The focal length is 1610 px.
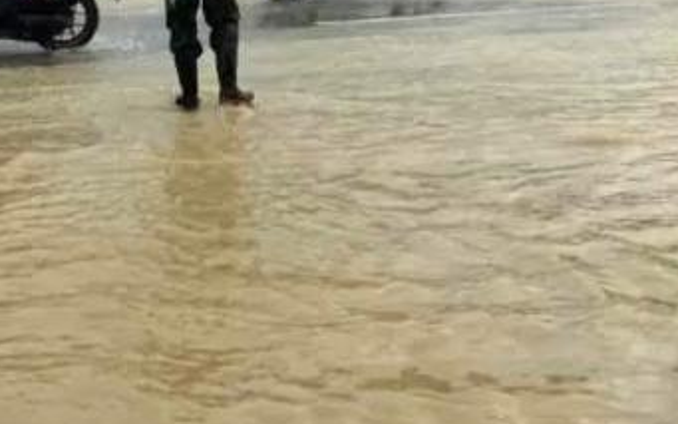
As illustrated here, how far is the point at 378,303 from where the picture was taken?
18.4 ft

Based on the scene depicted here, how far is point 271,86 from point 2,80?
1875 millimetres

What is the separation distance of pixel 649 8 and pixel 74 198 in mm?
7728

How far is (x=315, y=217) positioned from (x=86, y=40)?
5387 mm

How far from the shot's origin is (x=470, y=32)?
493 inches

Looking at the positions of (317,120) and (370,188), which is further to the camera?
(317,120)

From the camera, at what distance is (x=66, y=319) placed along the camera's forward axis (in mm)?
5584

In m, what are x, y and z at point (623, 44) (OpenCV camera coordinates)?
(2.06, -1.21, 11.56)

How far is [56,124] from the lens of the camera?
29.7ft

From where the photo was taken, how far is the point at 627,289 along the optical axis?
5.65m

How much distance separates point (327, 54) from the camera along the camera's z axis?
11572 mm

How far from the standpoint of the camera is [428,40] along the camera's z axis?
477 inches

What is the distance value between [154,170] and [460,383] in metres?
3.29

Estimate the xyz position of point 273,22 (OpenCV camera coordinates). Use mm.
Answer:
(-554, -1595, 13612)

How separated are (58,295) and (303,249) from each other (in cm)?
98

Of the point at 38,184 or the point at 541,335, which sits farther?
the point at 38,184

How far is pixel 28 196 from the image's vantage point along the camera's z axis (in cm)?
737

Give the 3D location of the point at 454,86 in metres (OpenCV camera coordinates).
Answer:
(0.72, -0.78, 9.98)

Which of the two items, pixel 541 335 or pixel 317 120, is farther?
pixel 317 120

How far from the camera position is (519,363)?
195 inches

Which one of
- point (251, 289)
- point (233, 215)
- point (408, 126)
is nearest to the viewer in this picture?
point (251, 289)

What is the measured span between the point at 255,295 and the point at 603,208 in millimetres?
1767

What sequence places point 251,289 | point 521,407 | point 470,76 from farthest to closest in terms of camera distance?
point 470,76 > point 251,289 > point 521,407
